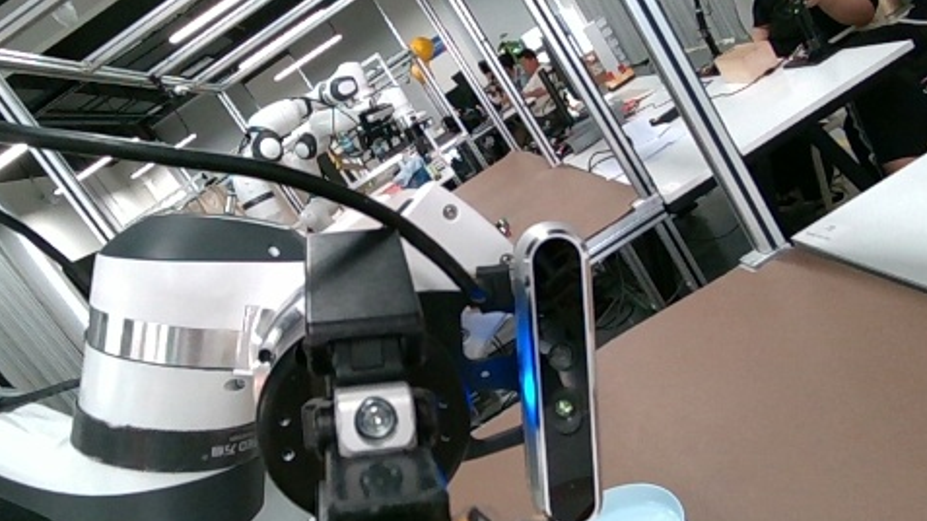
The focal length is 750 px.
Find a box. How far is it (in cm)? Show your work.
Location: (751, 59)
Endpoints: (722, 77), (770, 48)
Size in pixels = √((770 − 722)² + (77 − 48)²) = 56 px
Real size ≈ 18.0 cm
Depth = focal length × real size / size in pixels = 750 × 18.0 / 56 = 241.1 cm
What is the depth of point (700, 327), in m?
1.142
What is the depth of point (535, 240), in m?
0.227
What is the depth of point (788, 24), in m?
2.283
